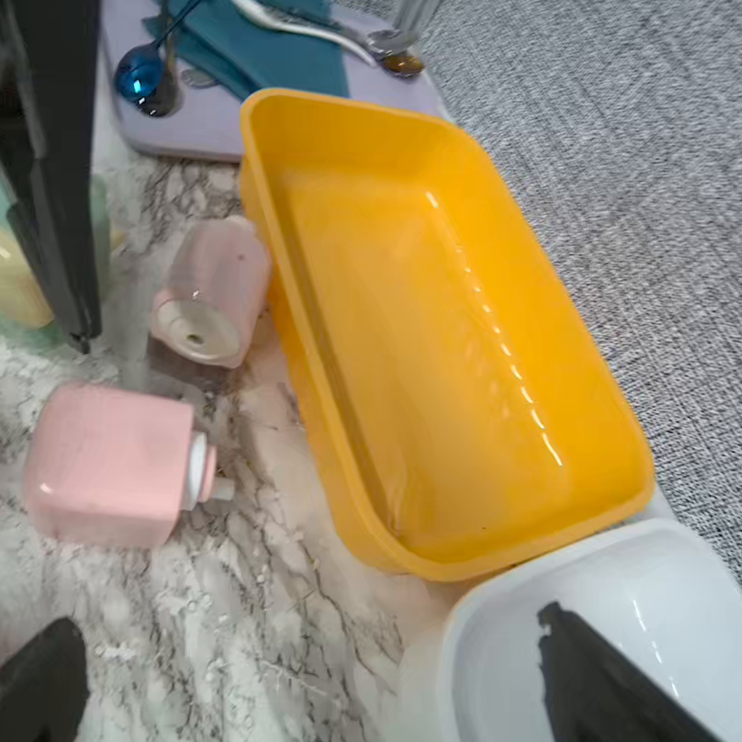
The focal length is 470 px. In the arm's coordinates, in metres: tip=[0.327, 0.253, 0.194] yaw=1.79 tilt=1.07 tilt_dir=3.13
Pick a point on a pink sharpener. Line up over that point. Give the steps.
Pink sharpener: pixel (122, 464)
Going straight down, the gripper lands at: (177, 675)
Error right in the picture: about -0.046 m
Error up in the picture: about 0.070 m
Picture right, in the arm's axes = (cos(yaw), sin(yaw)) = (cos(1.79), sin(1.79)) = (-0.217, 0.976)
Picture up, in the arm's axes = (-sin(yaw), cos(yaw)) = (-0.976, -0.217)
Move = error right * picture right + error up * picture up = -0.046 * (-0.217, 0.976) + 0.070 * (-0.976, -0.217) = (-0.058, -0.060) m
Target = tip + move = (0.327, 0.253) + (-0.058, -0.060) = (0.269, 0.193) m
Distance to move = sqrt((-0.058)^2 + (-0.060)^2) = 0.083 m
Lined up to begin with (within 0.02 m)? 0.083 >= 0.02, so no
